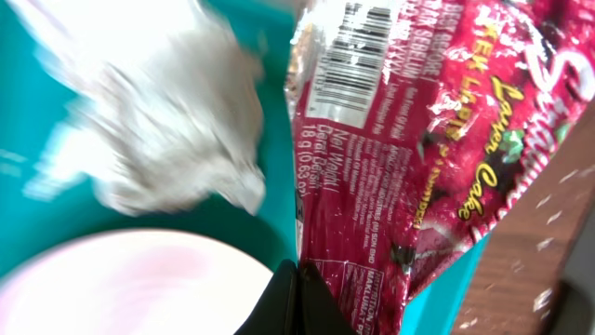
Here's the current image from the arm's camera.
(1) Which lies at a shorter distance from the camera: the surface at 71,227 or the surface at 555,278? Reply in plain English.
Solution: The surface at 71,227, I think.
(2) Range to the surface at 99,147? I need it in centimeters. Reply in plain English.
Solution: 15.7cm or so.
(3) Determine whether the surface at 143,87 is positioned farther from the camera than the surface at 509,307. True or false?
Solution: False.
